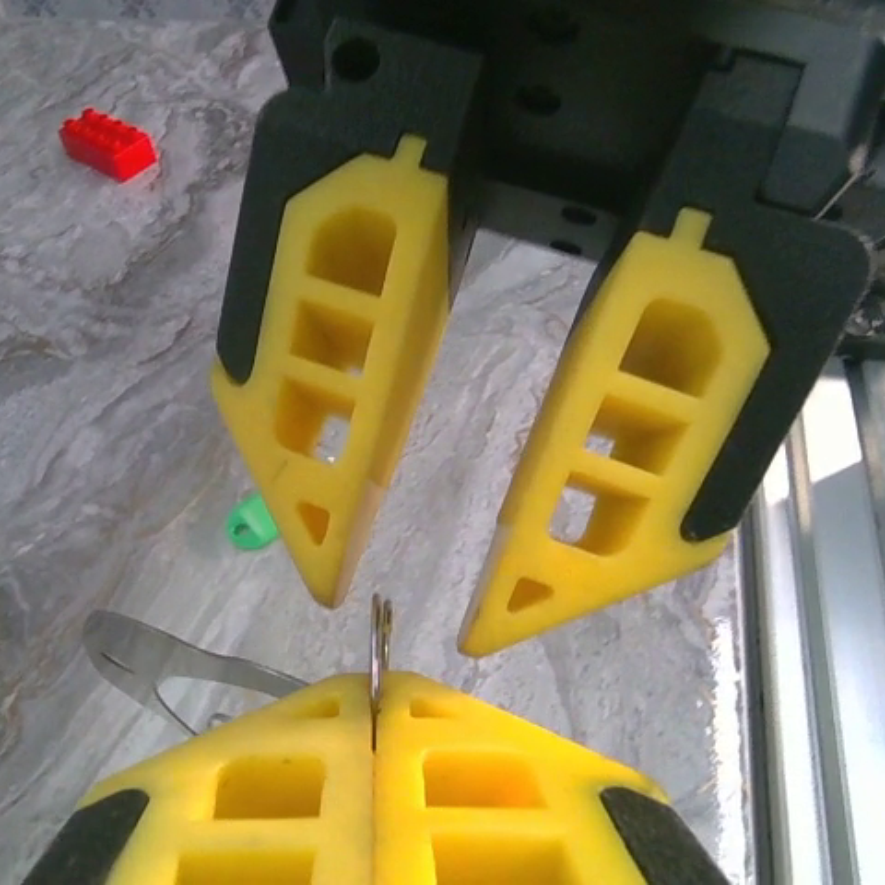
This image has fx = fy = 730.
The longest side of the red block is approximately 70 mm.
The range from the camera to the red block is 471 mm.
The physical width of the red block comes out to 37 mm.
